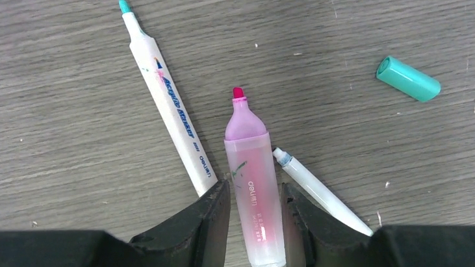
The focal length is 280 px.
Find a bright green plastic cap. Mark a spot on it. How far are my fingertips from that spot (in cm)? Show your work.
Where the fingertips would meet: pixel (254, 188), depth ≈ 14.9 cm
Bright green plastic cap: pixel (418, 85), depth ≈ 14.0 cm
Forward = object depth − fingertip depth = 14.0 − 14.9 = -0.9 cm
Right of the fingertips ≈ 8.3 cm
Down from the fingertips ≈ -5.3 cm
Total distance = √(forward² + right² + down²) = √((-0.9)² + 8.3² + (-5.3)²) = 9.9 cm
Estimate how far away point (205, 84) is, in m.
0.147
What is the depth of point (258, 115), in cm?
15.1
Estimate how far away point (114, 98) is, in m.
0.147
